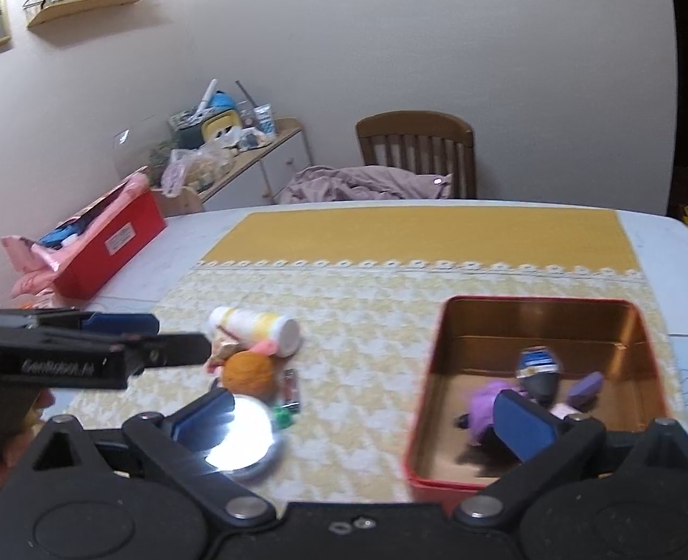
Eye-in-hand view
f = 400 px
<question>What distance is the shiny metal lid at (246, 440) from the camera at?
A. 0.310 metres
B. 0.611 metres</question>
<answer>A.</answer>
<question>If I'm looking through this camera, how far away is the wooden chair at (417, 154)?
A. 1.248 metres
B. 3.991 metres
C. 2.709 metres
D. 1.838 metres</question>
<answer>A.</answer>
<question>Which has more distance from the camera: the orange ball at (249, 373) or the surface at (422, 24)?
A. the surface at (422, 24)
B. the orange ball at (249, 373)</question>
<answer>A.</answer>
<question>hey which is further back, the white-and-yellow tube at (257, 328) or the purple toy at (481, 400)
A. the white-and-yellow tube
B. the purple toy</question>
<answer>A.</answer>
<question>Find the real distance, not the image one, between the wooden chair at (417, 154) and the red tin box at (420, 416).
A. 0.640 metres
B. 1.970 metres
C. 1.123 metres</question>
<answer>C.</answer>
